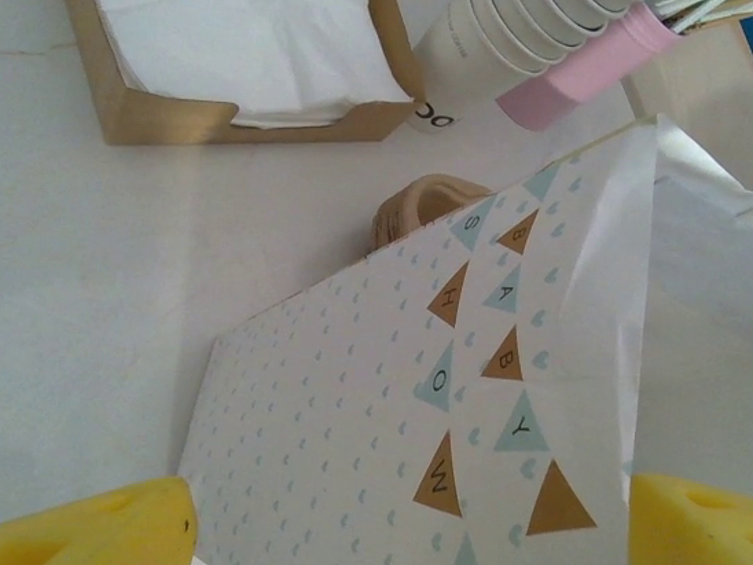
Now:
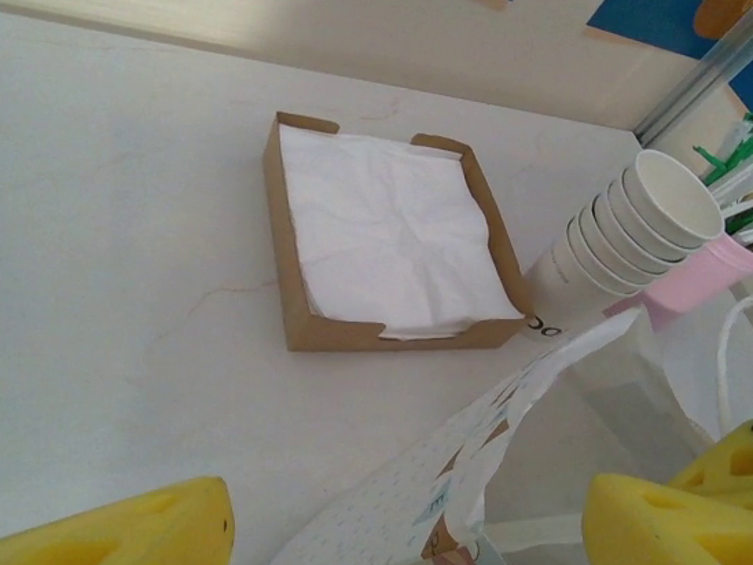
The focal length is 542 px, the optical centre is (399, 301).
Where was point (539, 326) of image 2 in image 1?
[428, 114]
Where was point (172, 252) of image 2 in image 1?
out of view
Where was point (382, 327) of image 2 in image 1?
[235, 110]
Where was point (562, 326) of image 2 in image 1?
[455, 114]
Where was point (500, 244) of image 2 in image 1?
[384, 2]
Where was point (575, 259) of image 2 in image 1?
[477, 24]
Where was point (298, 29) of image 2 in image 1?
out of view
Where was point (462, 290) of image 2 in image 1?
[337, 63]
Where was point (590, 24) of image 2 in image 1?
out of view
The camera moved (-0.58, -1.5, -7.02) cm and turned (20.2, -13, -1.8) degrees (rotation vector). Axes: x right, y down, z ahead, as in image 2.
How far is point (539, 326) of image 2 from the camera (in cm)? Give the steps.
In image 1: (428, 114)
Lens distortion: small
Corrected for the turn = (428, 114) rotated by (-20.2, 13, 1.8) degrees = (554, 312)
Disparity in x = 554 - 539 = 15 px
Pixels from centre = 554 - 399 = 155 px
Depth = (focal length · move right - pixels from centre · move ahead) / disparity = (542 · (-0.58) - 155 · (-7.02)) / 15 = (-314.36 - (-1088.1)) / 15 = 773.74 / 15 = 51.6 cm
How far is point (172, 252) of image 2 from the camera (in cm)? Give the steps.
In image 1: out of view, so can't triangulate
Depth by eye ≈ 41.9 cm
